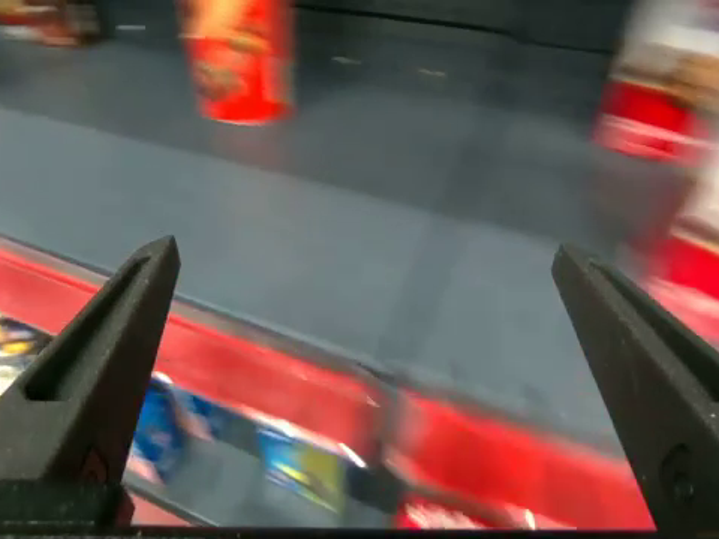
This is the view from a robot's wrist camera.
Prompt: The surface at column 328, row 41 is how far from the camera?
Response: around 17.8 in

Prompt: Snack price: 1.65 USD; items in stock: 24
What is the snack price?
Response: The snack price is 1.65 USD.

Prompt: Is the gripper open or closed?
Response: The gripper is open.

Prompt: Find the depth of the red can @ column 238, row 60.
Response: around 12.4 in

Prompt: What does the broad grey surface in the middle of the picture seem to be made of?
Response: Painted metal, perhaps

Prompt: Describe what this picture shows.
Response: A blurry view between two dark gripper fingers shows grey shelving with red edge strips, a few red containers on top and some colourful packages below.

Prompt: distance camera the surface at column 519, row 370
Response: around 8.6 in

